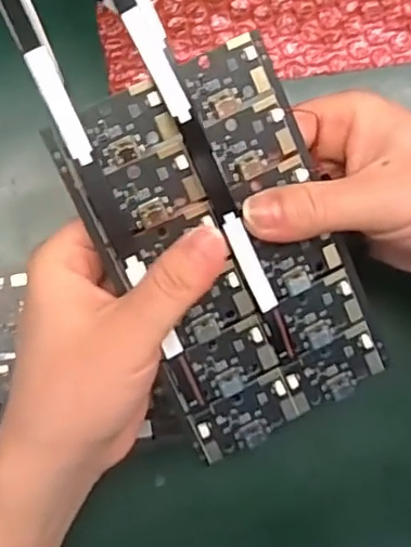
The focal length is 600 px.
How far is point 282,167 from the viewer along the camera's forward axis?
0.207 metres

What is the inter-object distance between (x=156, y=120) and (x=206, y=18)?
110mm

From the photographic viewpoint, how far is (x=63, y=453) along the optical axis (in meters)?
0.188

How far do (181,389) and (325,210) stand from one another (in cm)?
7.8

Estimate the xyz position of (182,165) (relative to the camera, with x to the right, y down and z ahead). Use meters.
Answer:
(-0.008, -0.035, 0.192)

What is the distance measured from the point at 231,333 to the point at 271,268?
0.087ft

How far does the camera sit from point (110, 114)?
183mm

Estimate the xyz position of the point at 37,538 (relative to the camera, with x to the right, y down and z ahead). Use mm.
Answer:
(-55, 84, 207)

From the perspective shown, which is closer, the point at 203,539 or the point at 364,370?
the point at 364,370

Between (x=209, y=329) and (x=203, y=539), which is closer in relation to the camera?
(x=209, y=329)

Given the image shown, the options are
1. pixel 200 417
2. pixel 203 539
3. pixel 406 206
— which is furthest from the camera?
pixel 203 539

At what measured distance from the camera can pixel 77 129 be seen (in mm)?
177

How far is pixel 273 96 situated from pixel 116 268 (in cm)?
7.7

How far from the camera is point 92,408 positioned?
18.6cm

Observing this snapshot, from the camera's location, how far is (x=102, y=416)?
0.188 m

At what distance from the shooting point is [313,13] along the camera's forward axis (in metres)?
0.277

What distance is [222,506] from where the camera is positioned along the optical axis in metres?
0.321

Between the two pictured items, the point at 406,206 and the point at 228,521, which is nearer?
the point at 406,206

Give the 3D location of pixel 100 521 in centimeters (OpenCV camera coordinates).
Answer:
(-5.0, 11.2, 29.9)

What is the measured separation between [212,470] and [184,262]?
0.549 ft

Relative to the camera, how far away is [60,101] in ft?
0.567

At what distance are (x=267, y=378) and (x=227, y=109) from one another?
9.7 centimetres

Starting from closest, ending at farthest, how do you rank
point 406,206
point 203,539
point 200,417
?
point 406,206
point 200,417
point 203,539
